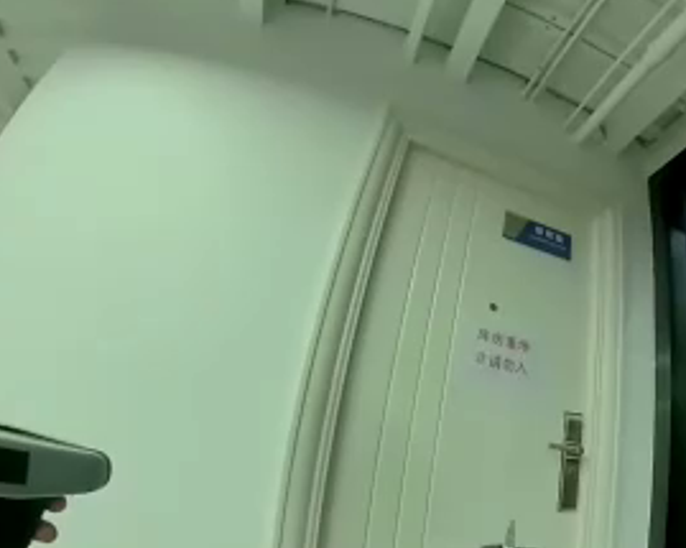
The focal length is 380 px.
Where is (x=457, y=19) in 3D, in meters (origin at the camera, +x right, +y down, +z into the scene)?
(0.376, -1.066, 1.487)

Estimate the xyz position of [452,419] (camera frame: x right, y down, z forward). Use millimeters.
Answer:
(297, 415, 1030)

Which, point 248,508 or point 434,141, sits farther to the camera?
point 434,141

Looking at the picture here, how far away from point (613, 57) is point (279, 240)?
147.3cm

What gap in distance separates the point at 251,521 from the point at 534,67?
1.959 meters

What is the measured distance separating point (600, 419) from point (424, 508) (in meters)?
0.652

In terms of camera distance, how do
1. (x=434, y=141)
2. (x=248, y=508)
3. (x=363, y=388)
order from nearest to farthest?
(x=248, y=508), (x=363, y=388), (x=434, y=141)

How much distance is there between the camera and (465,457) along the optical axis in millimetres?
982

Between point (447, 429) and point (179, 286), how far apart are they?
0.848 meters

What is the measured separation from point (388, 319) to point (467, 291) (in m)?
0.277

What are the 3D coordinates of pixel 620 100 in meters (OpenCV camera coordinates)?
(1.002, -0.762, 1.249)

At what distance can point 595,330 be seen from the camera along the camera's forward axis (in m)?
1.144

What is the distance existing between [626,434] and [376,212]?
1.129m

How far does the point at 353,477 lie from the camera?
3.153ft

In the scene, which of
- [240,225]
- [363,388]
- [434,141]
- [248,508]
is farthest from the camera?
[434,141]

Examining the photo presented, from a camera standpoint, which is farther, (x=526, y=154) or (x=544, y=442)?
(x=526, y=154)

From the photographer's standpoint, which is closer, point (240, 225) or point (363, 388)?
point (363, 388)

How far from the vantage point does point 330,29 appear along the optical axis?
64.25 inches

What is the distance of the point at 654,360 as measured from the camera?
1.082 m

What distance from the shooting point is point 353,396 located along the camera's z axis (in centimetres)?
105.5

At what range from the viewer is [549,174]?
140.6 cm

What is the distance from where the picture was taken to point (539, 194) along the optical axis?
4.529 ft

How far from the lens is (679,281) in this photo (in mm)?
1149
